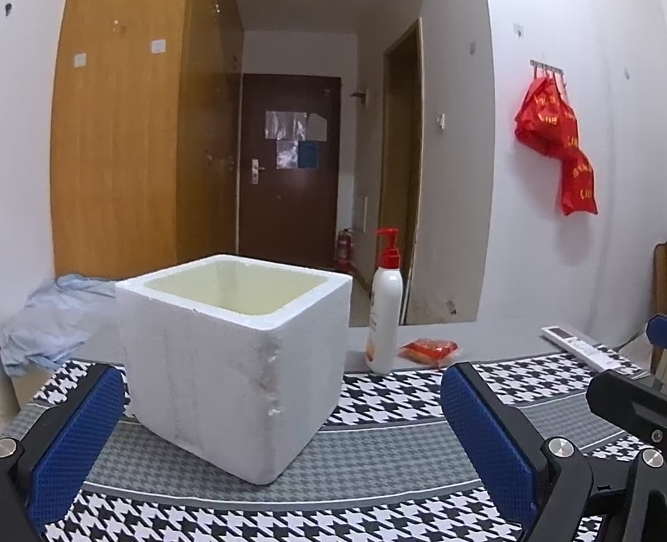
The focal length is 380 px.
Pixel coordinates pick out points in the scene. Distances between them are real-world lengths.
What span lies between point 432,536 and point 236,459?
182mm

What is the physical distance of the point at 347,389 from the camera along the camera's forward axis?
0.483 meters

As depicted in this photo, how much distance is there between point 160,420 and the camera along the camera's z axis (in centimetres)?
33.2

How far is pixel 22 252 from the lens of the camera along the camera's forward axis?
3.614 feet

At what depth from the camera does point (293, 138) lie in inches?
149.47

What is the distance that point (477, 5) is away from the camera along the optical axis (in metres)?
1.347

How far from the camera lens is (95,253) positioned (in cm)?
138.1

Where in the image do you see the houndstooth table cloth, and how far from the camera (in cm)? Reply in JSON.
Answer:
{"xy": [279, 537], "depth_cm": 24.8}

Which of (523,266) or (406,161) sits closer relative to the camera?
(523,266)

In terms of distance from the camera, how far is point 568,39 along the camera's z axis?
1.338 m

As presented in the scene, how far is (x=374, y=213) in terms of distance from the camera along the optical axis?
320.7 centimetres

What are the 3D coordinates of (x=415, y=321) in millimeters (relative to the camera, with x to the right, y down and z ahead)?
(502, 306, 2300)

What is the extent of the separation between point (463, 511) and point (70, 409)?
0.326m

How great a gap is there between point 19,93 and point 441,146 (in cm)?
198.1

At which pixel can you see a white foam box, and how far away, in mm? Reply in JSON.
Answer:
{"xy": [231, 362], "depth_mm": 277}

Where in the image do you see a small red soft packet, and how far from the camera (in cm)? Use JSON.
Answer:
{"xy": [428, 351], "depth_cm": 55.7}

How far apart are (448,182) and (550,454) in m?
1.943

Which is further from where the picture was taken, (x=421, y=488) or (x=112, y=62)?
(x=112, y=62)

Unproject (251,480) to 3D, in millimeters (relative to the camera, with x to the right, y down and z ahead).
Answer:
(-67, 188, 300)

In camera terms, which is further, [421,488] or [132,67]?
[132,67]
